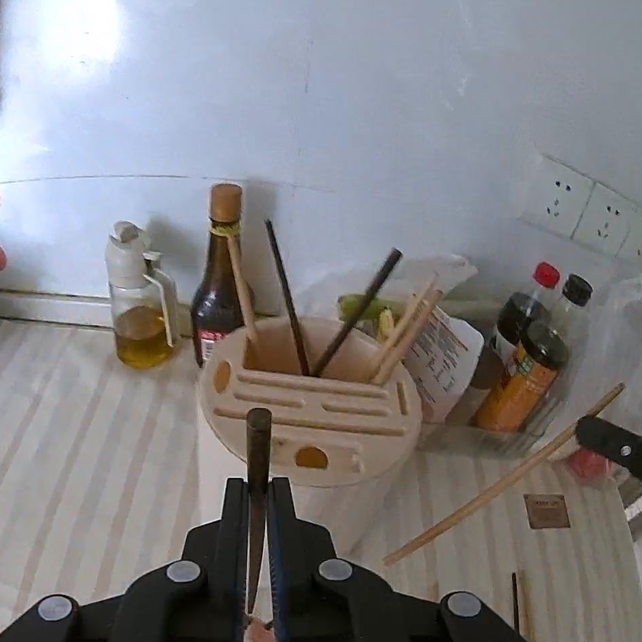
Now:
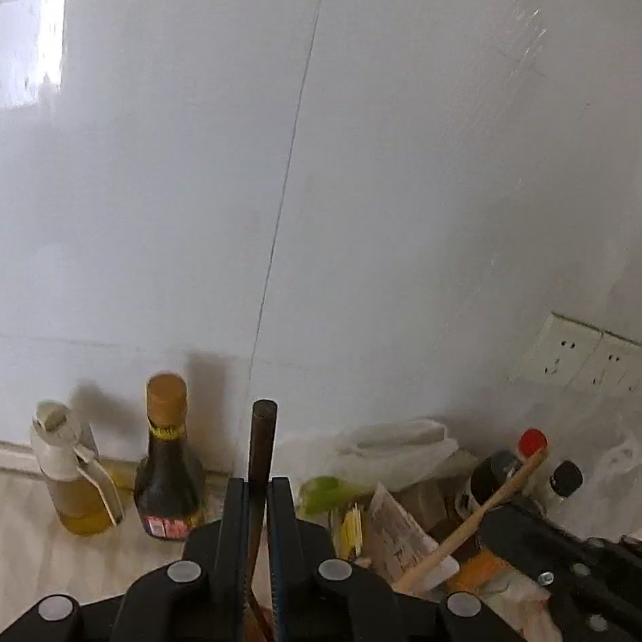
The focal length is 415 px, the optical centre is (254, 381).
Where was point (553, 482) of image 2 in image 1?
[565, 291]
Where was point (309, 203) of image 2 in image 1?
[329, 56]
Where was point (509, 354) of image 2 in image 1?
[511, 190]
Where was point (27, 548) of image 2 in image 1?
[83, 379]
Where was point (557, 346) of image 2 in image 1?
[553, 185]
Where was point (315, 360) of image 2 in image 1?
[346, 184]
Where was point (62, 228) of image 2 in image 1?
[151, 80]
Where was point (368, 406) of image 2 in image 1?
[395, 234]
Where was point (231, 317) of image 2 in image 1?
[277, 145]
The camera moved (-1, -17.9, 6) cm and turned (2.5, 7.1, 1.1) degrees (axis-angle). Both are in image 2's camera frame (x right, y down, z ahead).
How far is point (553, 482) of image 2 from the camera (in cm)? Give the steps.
In image 1: (565, 291)
Lens distortion: too large to triangulate
Depth ≈ 30.8 cm
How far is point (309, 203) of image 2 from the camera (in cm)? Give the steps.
In image 1: (329, 56)
Lens distortion: too large to triangulate
Depth ≈ 26.1 cm
